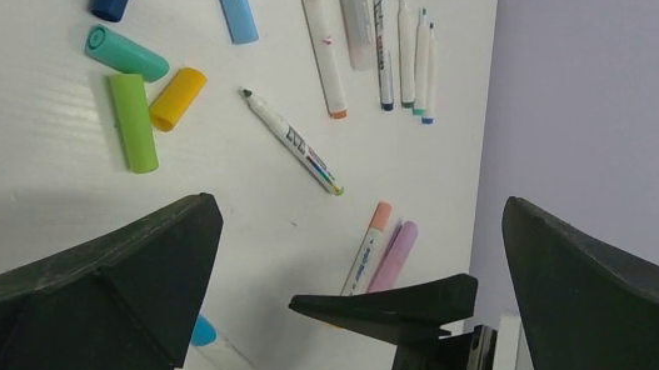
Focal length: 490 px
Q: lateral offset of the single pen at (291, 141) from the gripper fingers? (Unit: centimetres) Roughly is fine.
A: Left: 5 centimetres.
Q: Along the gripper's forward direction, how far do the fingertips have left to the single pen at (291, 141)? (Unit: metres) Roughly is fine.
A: About 0.11 metres.
